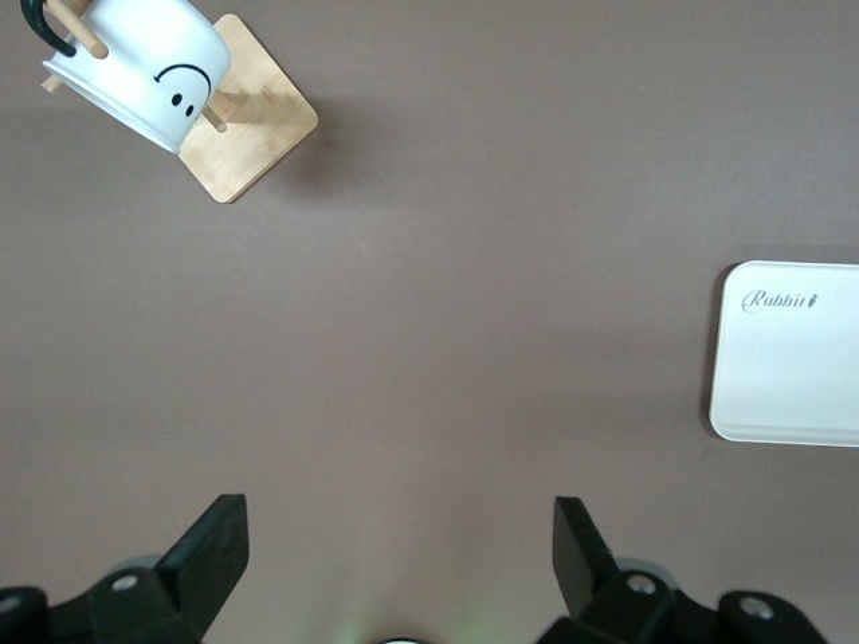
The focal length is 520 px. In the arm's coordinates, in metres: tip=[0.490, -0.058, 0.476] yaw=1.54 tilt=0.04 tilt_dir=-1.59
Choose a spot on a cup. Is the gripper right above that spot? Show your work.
Cup: at (165, 66)
Spot straight below the gripper: (441, 343)
Gap right in the image: about -0.173 m
Gap up in the image: about 0.223 m
Image right, in the arm's axes = (cos(yaw), sin(yaw)) = (cos(1.54), sin(1.54)) = (0.031, 1.000)
Image up, in the arm's axes = (-sin(yaw), cos(yaw)) = (-1.000, 0.031)
Move = gap right * image right + gap up * image up = -0.173 * (0.031, 1.000) + 0.223 * (-1.000, 0.031) = (-0.228, -0.166) m
Target = tip + move = (0.490, -0.058) + (-0.228, -0.166) = (0.262, -0.224) m
Distance to move = sqrt((-0.228)^2 + (-0.166)^2) = 0.282 m
Lined up (within 0.02 m)? 0.282 >= 0.02, so no
